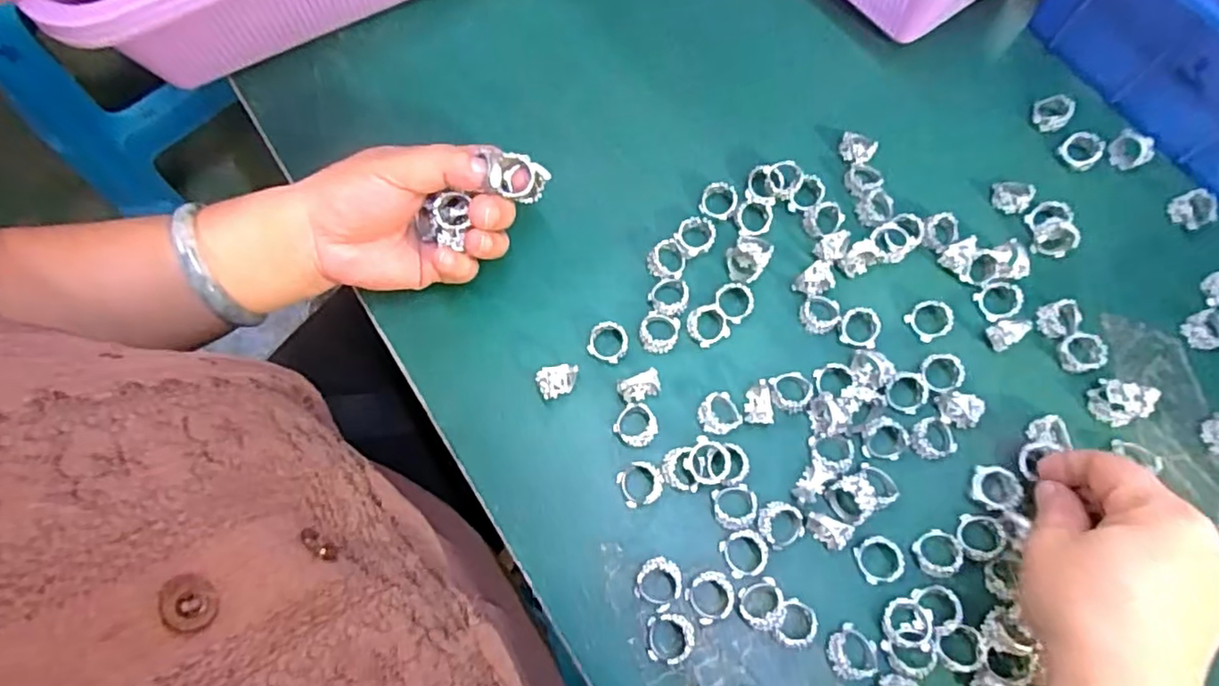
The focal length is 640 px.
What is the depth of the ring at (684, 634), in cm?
30.2
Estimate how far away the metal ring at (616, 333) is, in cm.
35.1
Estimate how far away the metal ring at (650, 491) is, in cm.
32.8
